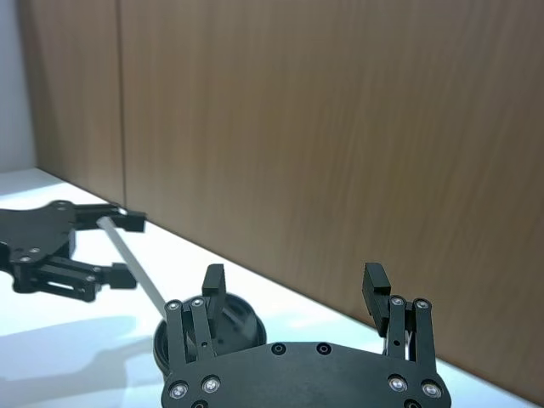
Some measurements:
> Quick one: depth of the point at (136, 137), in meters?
around 0.630 meters
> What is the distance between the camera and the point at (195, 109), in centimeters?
around 52.7 centimeters
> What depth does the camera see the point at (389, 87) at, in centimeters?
around 36.1 centimeters
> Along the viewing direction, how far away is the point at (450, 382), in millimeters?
around 368 millimeters
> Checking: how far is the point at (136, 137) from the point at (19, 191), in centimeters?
around 33.7 centimeters
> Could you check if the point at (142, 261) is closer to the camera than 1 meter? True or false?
true
